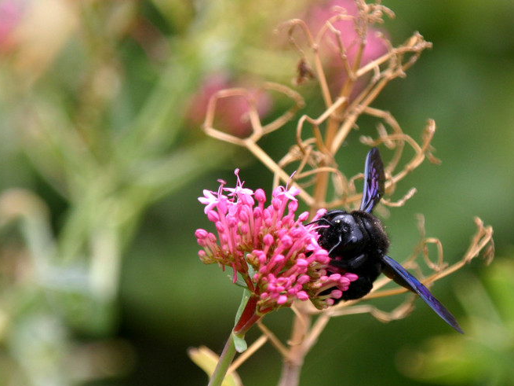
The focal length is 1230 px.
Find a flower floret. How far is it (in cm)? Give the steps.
Location: (268, 247)
Opposite edges: (202, 193), (336, 299)
Apparent span = √((336 - 202)² + (299 - 193)²) = 171 px
Actual span ≈ 3.5 cm
Distance = focal length · actual span / apparent span = 1230 · 3.5 / 171 = 25.2 cm
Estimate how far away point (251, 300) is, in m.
0.24
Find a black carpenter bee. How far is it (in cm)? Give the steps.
Location: (369, 244)
Opposite edges: (366, 158), (461, 332)
Apparent span = √((461 - 366)² + (332 - 158)²) = 198 px
Actual span ≈ 4.5 cm
Distance = focal length · actual span / apparent span = 1230 · 4.5 / 198 = 28.0 cm
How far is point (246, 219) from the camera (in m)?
0.25
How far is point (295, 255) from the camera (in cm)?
25.3
